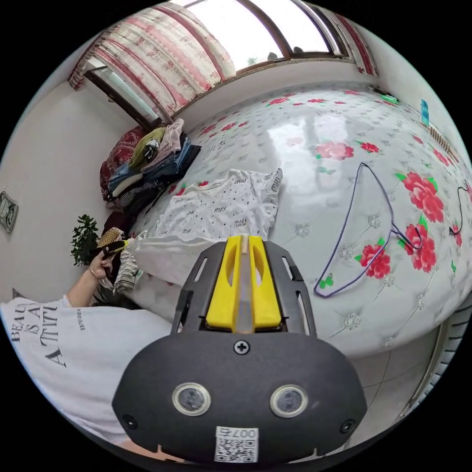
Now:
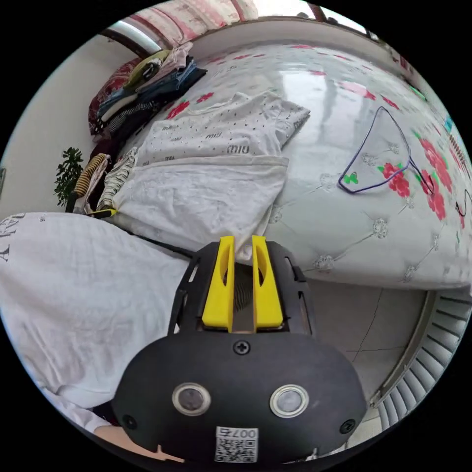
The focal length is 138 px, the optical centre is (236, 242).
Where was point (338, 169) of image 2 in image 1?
[314, 275]
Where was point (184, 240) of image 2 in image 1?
hidden
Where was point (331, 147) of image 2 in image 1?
[309, 252]
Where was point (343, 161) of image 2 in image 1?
[320, 265]
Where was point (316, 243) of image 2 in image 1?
hidden
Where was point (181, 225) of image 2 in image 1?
hidden
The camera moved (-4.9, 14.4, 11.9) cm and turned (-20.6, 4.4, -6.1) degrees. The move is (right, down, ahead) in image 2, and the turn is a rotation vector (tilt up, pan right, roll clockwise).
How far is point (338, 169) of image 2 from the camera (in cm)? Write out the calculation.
In image 1: (314, 275)
Lens distortion: too large to triangulate
Depth by eye ≈ 23.0 cm
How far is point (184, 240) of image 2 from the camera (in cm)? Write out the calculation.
In image 1: hidden, so can't triangulate
Depth by eye ≈ 34.5 cm
